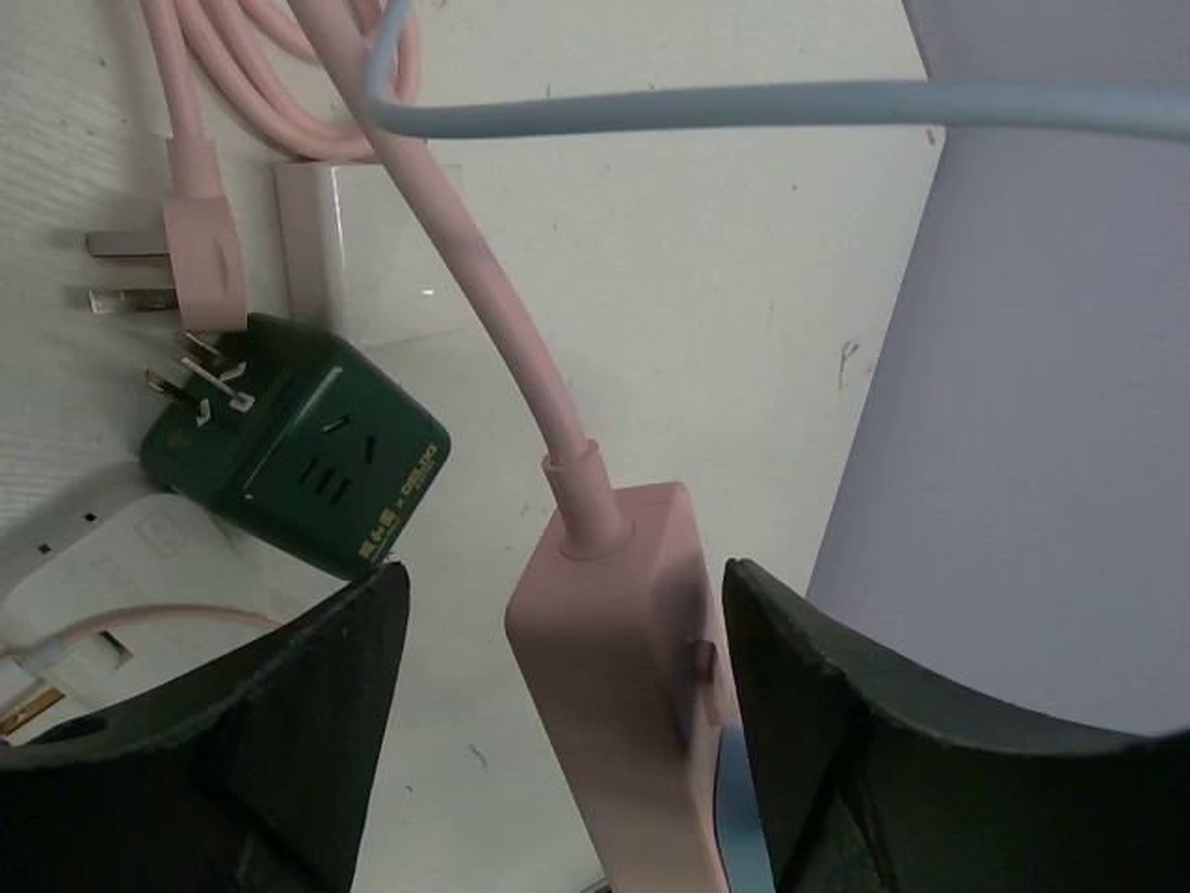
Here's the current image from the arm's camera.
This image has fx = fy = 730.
Input: If the camera rolled a half turn around its lens axis, which side of the image would the white plug adapter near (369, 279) be on, left or right?
Output: Right
Input: Scanning upward from the bottom edge of the image, which of the white plug adapter or the dark green adapter cube near (317, 456) do you hit last?
Output: The white plug adapter
Input: Treating the picture as a map oriented with south at the top, which is further south: the white plug adapter or the dark green adapter cube near (317, 456)?
Output: The white plug adapter
